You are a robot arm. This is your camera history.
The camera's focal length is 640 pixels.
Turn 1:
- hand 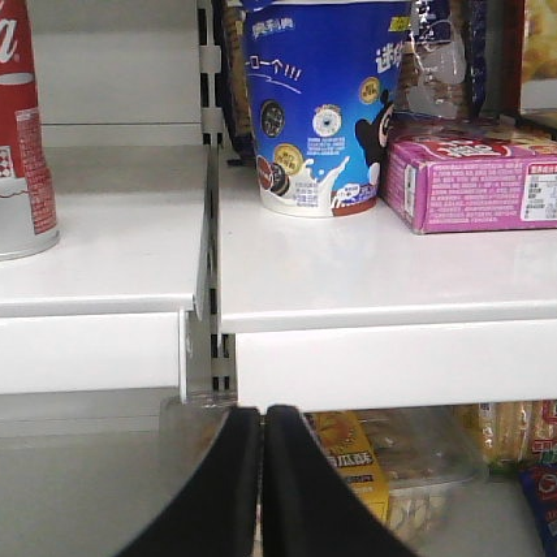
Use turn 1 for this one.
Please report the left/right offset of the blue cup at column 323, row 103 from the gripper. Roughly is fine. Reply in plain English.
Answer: Roughly 3 centimeters to the right for the blue cup at column 323, row 103.
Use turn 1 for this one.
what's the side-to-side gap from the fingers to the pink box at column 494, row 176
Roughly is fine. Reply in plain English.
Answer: Looks like 11 centimeters to the right.
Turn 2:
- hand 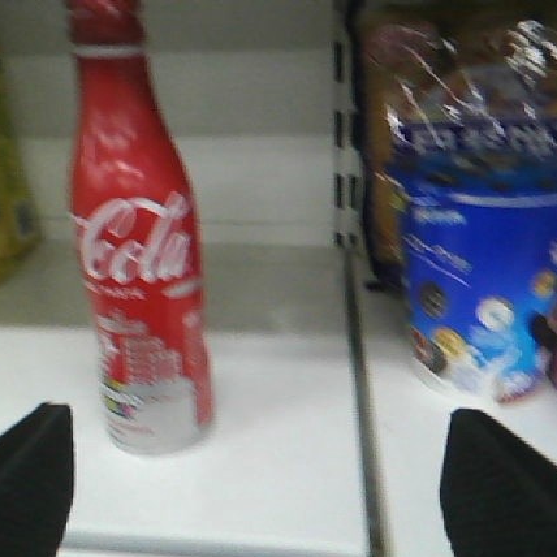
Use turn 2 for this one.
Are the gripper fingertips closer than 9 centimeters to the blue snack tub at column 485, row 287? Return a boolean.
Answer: False
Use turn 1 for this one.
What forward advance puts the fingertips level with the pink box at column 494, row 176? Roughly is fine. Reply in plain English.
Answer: I'd say 20 centimeters.
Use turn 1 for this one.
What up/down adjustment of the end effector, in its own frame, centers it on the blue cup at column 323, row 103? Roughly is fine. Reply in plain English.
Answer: Approximately 5 centimeters up.
